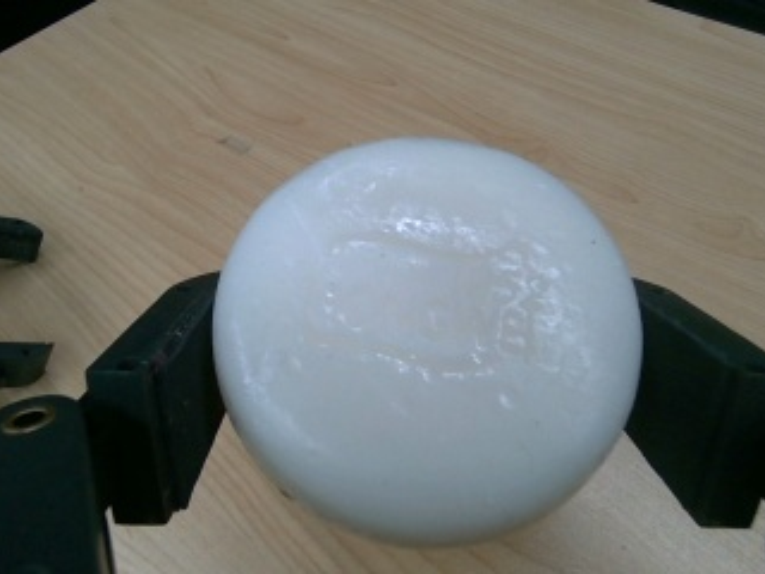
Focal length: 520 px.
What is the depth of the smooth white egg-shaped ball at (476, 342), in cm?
7.5
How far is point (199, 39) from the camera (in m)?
0.377
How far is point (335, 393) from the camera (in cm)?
7.0
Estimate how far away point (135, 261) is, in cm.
27.0
